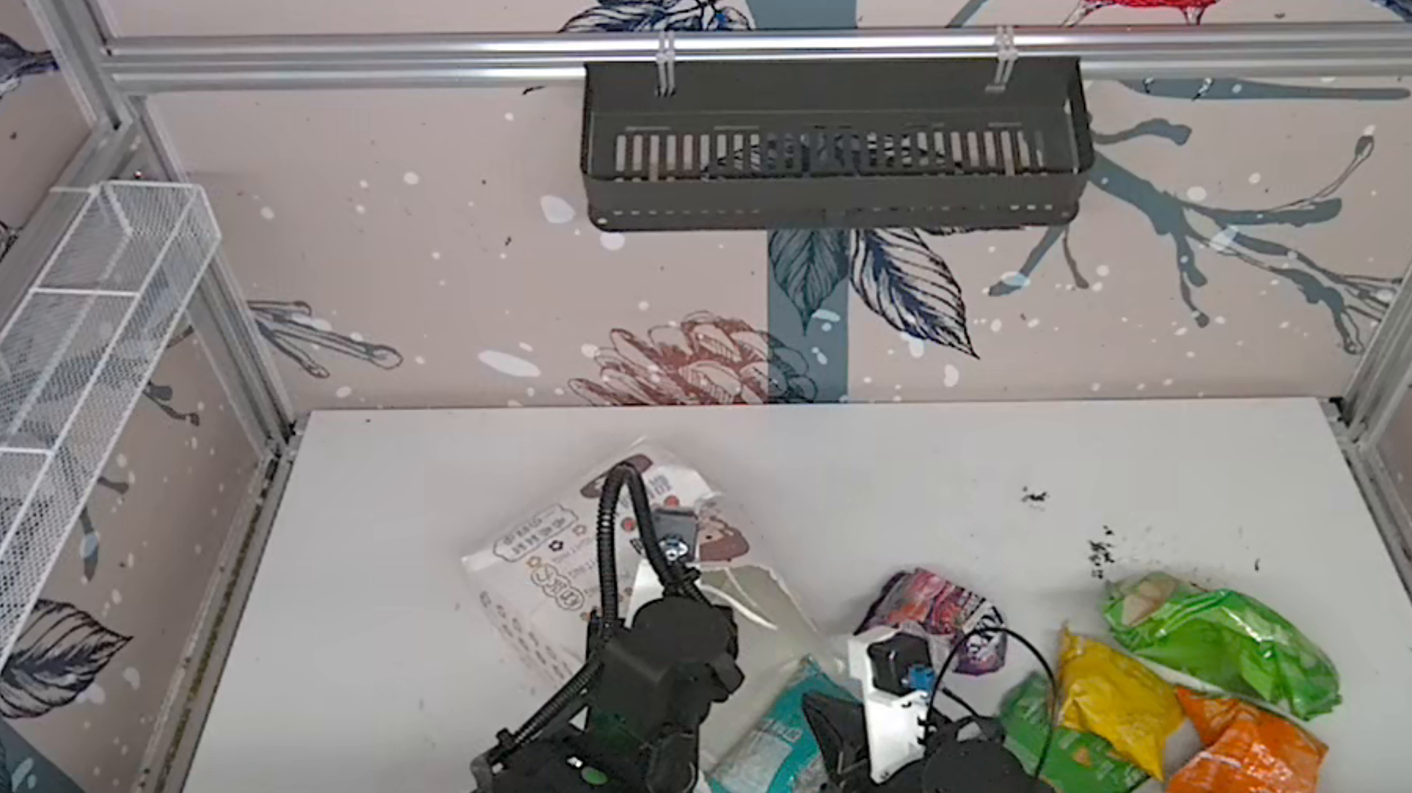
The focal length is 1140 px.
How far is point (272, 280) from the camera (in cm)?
113.0
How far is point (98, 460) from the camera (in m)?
0.78
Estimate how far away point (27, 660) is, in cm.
87.8
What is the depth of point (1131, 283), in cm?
115.3
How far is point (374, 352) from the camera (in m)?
1.21
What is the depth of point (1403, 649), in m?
1.05
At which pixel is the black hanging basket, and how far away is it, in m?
(727, 156), 1.070 m
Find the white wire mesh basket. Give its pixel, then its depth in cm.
(29, 407), 81.1 cm
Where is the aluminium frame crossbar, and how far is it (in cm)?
(126, 49), 93.7 cm
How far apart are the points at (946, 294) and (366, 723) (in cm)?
69.7
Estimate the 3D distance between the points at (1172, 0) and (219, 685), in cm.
100.9
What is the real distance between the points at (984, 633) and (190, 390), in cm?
80.2
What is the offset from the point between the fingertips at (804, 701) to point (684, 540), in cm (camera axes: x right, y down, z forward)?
-8.1, -11.6, -8.1
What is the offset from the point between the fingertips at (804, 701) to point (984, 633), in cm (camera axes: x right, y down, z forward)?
16.3, -2.9, 18.0
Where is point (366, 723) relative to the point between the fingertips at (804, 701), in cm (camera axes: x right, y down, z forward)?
-37.5, 5.0, 18.5
